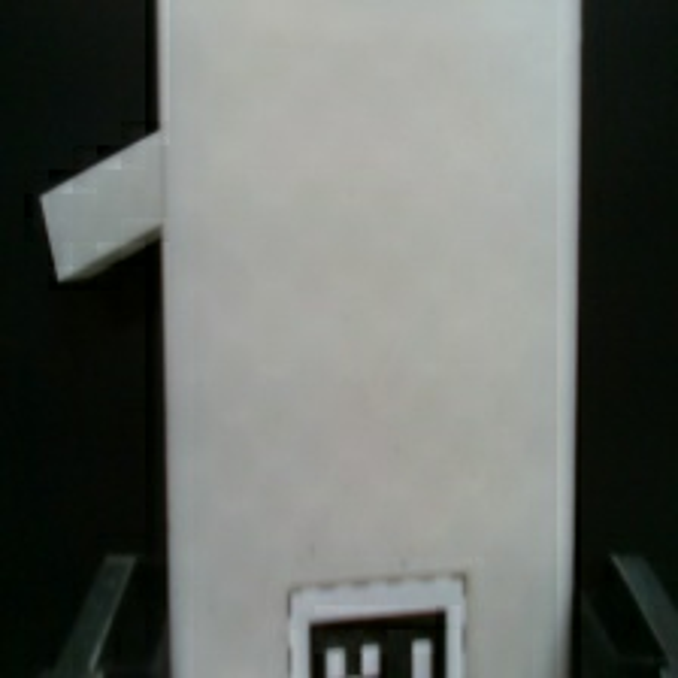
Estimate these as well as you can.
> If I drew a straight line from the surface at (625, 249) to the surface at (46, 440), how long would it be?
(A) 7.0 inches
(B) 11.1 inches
(B) 11.1 inches
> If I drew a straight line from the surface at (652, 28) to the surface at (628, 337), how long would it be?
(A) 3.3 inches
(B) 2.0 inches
(A) 3.3 inches
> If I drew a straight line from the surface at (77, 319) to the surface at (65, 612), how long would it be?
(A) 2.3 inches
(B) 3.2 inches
(B) 3.2 inches
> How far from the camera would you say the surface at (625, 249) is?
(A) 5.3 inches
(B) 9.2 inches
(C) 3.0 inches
(B) 9.2 inches
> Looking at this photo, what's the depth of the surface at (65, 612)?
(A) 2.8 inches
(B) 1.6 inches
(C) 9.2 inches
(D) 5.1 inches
(C) 9.2 inches
